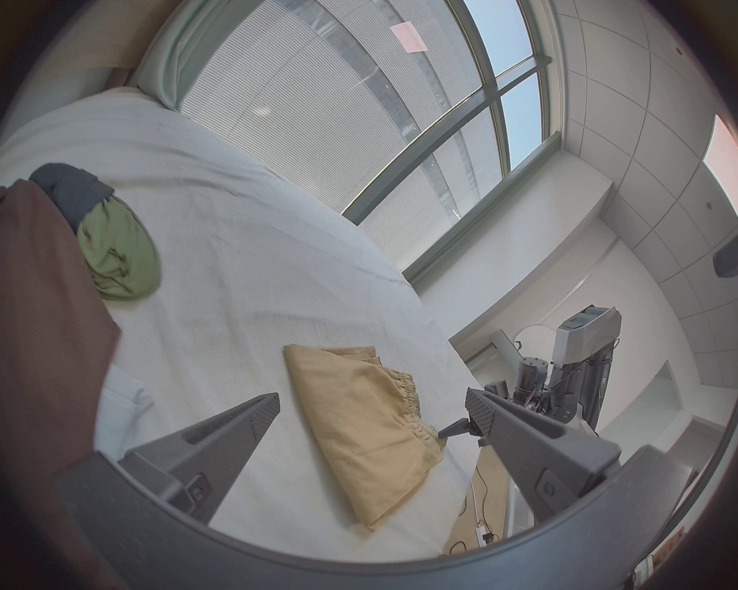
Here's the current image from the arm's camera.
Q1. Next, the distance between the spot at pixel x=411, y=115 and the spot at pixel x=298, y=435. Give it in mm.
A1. 1694

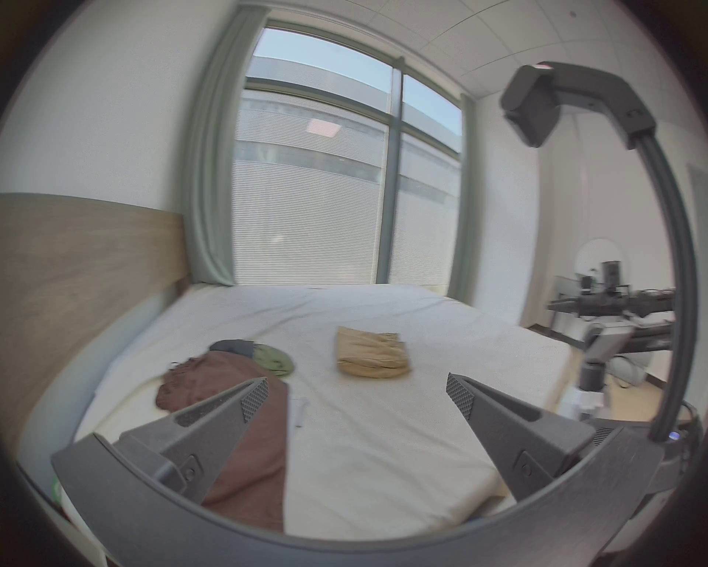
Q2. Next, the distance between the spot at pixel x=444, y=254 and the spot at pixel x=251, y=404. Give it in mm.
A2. 2402

